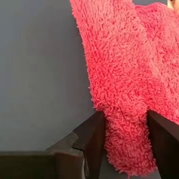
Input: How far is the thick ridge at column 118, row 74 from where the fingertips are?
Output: 30 mm
